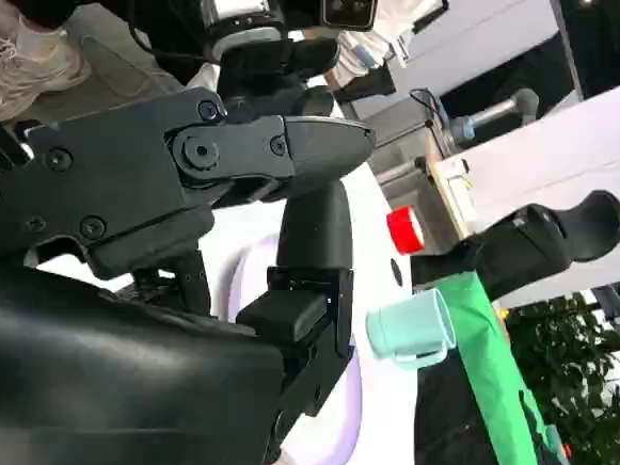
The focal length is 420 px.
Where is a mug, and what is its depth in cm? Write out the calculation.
Location: (411, 325)
Edges: (372, 346), (451, 320)
Apparent size = sqrt((451 - 372)**2 + (346 - 320)**2) = 83 px
Physical size ~ 11.1 cm
Depth = focal length * physical size / apparent size = 420 * 11.1 / 83 = 56.2 cm
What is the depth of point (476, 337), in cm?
103.5
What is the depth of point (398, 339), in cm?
52.8
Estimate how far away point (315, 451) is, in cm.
32.6
